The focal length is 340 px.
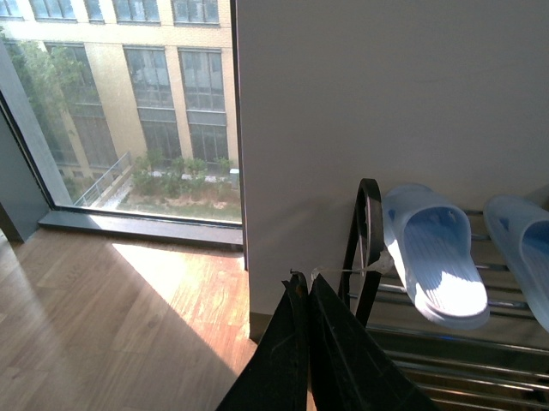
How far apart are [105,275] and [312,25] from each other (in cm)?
111.1

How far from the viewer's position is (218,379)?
863 mm

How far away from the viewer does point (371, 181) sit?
45.7cm

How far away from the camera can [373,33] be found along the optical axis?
0.405 m

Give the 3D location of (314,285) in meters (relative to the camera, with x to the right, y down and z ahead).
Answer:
(0.011, 0.020, 0.091)

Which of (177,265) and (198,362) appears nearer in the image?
(198,362)

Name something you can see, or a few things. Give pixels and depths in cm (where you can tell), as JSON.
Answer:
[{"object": "slide", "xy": [433, 252], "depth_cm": 41.3}, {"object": "floor-length window", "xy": [129, 103]}]

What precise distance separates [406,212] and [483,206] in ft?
0.579

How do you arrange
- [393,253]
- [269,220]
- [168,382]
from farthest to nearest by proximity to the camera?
[168,382]
[269,220]
[393,253]

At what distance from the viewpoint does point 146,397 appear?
826 mm

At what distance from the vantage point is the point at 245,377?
0.062 m

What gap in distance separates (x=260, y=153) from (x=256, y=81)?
10.8cm

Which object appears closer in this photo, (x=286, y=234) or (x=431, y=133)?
(x=431, y=133)

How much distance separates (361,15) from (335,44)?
0.137 ft

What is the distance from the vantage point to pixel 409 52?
1.350 feet

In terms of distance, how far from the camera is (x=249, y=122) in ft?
1.623

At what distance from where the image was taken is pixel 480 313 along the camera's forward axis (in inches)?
13.89

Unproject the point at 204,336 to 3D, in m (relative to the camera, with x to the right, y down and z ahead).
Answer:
(-0.202, 0.365, 0.989)
